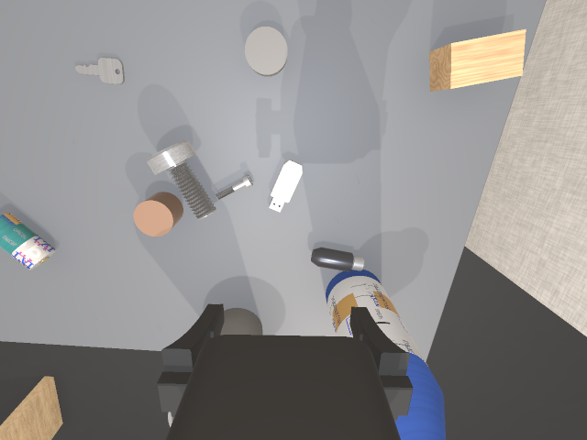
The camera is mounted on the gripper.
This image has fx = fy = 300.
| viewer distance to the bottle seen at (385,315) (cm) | 25 |
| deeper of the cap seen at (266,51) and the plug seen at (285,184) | plug |
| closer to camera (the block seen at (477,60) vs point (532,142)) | block seen at (477,60) |
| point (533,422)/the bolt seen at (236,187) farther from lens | point (533,422) |
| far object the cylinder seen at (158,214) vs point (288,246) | point (288,246) |
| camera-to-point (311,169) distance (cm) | 28 |
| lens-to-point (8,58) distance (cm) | 24 |
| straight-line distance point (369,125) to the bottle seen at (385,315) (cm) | 16 |
